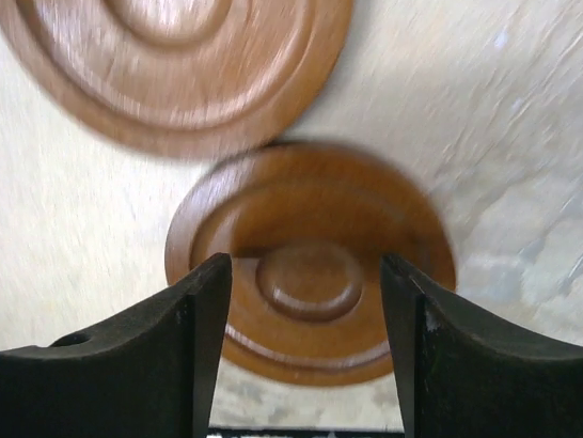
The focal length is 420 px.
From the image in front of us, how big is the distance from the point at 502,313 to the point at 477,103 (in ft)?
0.276

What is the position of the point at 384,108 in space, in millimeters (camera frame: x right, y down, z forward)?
(29, -35, 130)

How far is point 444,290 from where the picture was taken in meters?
0.105

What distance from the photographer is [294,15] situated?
0.121m

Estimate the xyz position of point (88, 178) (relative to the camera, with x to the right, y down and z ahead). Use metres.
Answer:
(-0.076, -0.015, 0.158)

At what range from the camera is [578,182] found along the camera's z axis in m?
0.131

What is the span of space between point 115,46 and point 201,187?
2.05 inches

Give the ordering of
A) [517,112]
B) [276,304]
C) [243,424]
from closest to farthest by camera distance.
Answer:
[517,112] → [276,304] → [243,424]

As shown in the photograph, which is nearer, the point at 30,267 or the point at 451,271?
the point at 451,271

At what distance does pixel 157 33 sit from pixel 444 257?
12.2cm

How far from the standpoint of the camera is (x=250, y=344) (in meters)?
0.183

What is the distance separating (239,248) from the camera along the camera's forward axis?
0.526 ft

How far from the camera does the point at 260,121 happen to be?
13.6cm

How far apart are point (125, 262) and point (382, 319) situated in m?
0.108

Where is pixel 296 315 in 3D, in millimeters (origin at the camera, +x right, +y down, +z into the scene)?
(2, 40, 173)

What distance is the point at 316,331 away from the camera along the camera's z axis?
0.573 ft

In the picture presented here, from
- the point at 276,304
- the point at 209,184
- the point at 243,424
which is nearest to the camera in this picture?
the point at 209,184

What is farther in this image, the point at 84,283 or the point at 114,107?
the point at 84,283

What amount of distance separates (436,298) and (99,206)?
0.421 feet

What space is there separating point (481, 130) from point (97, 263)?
155mm

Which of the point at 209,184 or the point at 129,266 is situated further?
the point at 129,266

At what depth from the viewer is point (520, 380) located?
2.00 inches

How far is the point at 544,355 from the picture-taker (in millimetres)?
60
